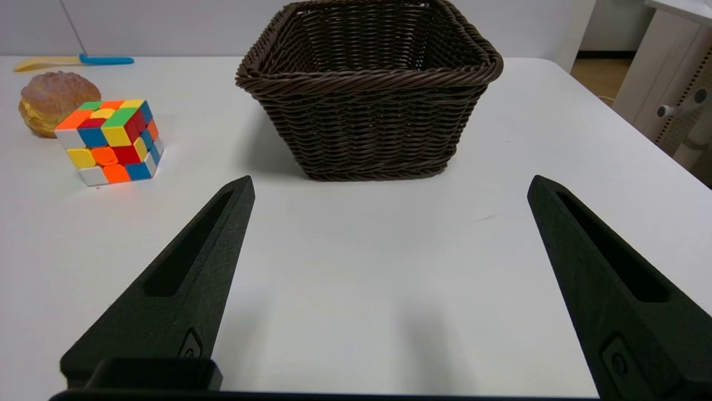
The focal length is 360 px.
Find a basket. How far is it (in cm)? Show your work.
Position in the image: (352, 110)
Opposite edges: (246, 90), (484, 90)
Span in the image = 484 - 246 = 238 px
Physical span ≈ 16.9 cm
Depth = focal length * physical span / span in the image = 360 * 16.9 / 238 = 25.6 cm
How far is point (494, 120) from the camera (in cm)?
42.7
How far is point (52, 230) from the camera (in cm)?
28.2
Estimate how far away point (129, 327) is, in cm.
6.9
